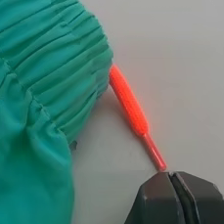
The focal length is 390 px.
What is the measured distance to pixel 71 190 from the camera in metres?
0.093

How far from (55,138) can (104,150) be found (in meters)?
0.019

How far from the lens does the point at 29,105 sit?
9.4 cm

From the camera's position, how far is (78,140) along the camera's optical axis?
0.110 metres

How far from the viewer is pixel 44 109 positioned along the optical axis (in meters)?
0.095

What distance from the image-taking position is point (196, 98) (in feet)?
0.347

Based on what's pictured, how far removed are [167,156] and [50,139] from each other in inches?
1.23

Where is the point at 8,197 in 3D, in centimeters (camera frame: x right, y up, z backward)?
(-2.6, -2.1, -9.5)

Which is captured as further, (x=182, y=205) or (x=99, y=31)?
(x=99, y=31)

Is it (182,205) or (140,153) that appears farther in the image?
(140,153)

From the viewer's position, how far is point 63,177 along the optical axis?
0.092 m

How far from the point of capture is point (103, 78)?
103mm

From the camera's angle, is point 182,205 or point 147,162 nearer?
point 182,205

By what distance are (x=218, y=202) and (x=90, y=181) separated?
44mm

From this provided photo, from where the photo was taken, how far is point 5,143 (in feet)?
0.309

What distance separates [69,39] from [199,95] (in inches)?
1.48

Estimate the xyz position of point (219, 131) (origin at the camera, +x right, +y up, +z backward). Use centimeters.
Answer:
(2.9, -0.5, -10.2)
